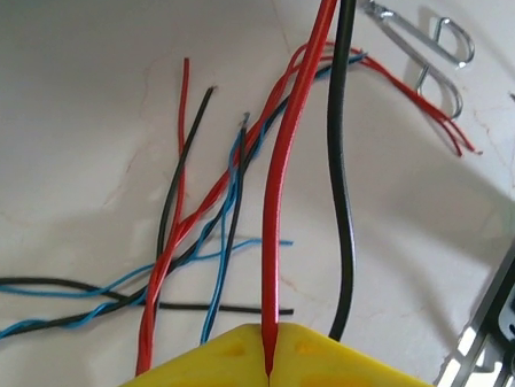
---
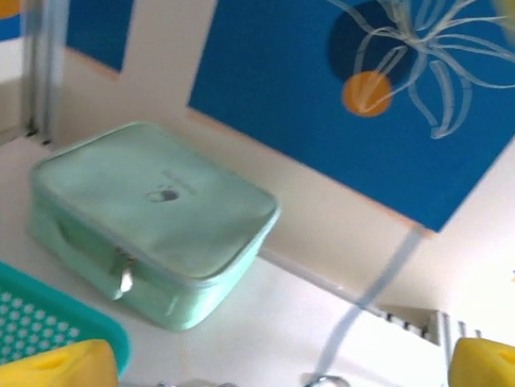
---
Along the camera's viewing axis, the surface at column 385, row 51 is 20.1 inches out.
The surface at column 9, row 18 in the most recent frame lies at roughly 22.9 inches from the camera.
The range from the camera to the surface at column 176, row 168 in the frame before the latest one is 9.9 inches.
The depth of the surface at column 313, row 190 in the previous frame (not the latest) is 11.3 inches.
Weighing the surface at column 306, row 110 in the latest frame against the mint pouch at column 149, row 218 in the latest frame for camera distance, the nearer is the mint pouch at column 149, row 218 in the latest frame.
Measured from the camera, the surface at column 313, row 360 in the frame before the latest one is 3.0 inches away.
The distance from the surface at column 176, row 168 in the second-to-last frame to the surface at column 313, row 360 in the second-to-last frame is 7.4 inches.
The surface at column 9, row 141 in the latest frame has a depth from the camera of 25.8 inches.
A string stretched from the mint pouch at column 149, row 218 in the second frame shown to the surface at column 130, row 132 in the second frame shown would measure 6.6 inches.
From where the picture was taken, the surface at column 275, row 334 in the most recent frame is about 20.3 inches away.
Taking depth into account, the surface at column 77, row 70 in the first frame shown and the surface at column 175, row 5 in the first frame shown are 3.1 inches apart.
